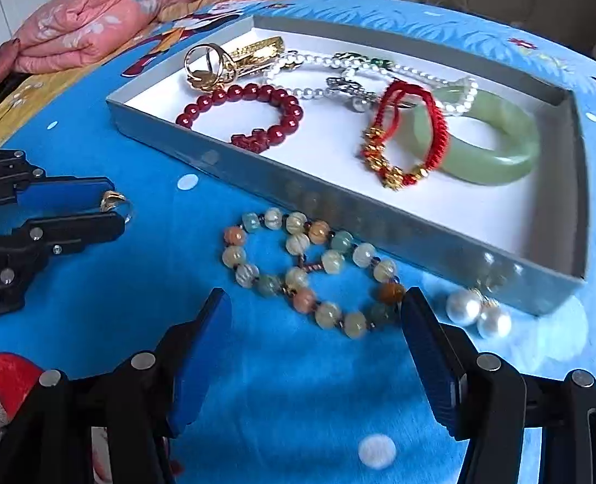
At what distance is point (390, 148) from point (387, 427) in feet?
0.464

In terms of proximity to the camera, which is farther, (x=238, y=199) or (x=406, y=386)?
(x=238, y=199)

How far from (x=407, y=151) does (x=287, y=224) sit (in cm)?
8.1

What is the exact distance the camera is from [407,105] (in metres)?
0.188

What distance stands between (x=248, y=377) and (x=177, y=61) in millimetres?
238

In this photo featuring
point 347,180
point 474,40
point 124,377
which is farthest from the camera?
point 474,40

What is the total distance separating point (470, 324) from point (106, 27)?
116.4 centimetres

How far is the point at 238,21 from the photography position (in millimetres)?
260

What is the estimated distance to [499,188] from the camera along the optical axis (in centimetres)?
15.3

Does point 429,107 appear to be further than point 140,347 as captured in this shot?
Yes

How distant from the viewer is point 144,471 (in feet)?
0.152

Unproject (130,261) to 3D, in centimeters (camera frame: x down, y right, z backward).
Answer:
(1.1, -8.3, -15.2)

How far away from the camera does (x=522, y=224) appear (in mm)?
139

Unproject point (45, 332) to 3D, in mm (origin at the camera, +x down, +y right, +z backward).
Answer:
(48, -127, -131)

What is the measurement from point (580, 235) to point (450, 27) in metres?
0.326

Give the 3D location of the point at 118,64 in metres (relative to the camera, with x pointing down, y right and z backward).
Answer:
(-0.204, -0.218, -0.321)

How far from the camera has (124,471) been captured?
45mm

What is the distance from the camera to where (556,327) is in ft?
0.358

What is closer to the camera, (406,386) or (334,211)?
(406,386)

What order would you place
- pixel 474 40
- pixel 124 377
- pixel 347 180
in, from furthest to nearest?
pixel 474 40 → pixel 347 180 → pixel 124 377

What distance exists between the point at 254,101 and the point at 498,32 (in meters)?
0.326

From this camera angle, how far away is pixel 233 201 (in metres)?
0.168

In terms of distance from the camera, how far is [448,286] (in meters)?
0.129
